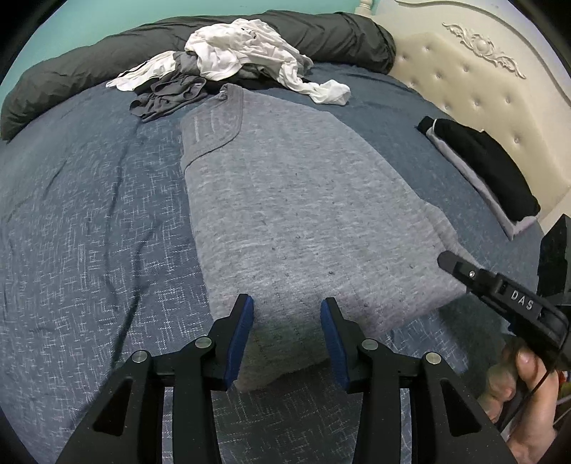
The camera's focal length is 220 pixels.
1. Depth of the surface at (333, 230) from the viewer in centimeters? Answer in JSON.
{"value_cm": 16.5}
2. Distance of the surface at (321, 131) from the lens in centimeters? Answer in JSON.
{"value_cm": 24.0}
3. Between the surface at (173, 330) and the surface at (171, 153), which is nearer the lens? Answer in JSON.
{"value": "surface at (173, 330)"}
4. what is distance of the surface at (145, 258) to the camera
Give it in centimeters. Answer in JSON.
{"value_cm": 16.7}
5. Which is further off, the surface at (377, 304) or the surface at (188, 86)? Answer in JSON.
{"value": "surface at (188, 86)"}
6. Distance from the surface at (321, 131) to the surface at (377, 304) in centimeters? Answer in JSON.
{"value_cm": 20.5}
